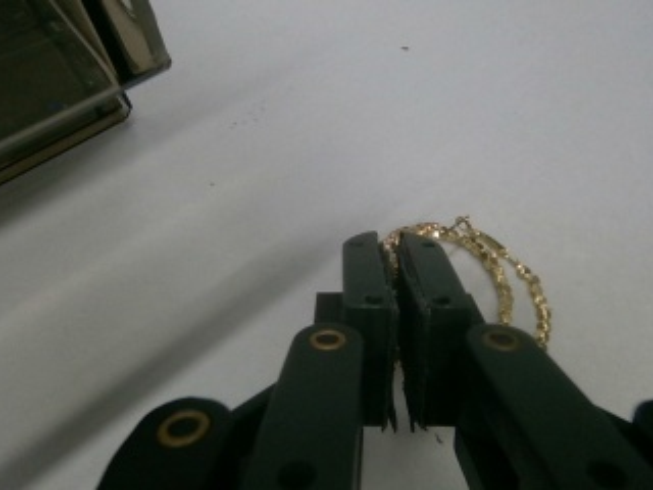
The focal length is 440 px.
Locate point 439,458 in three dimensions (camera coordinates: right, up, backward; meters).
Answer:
(0.028, -0.052, -0.106)

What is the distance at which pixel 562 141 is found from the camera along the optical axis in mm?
149

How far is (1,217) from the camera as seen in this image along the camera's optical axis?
5.13 inches

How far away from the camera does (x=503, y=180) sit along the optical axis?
5.57 inches

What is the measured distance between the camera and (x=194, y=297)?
0.12 meters

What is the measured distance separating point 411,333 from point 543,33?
152mm

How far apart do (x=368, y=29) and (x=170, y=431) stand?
0.16m

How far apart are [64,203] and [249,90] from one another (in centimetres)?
6.9

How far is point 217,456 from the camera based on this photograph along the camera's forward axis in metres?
0.05

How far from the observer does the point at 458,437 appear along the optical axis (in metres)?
0.08

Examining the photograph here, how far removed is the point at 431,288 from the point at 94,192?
106 millimetres

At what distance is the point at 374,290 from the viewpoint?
8.4 cm

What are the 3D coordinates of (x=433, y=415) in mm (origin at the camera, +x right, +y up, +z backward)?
(20, -31, -79)

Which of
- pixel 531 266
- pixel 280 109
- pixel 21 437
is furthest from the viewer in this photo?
pixel 280 109

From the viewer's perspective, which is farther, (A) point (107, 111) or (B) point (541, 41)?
(B) point (541, 41)

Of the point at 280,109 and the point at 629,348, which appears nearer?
the point at 629,348

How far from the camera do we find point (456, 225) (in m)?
0.13
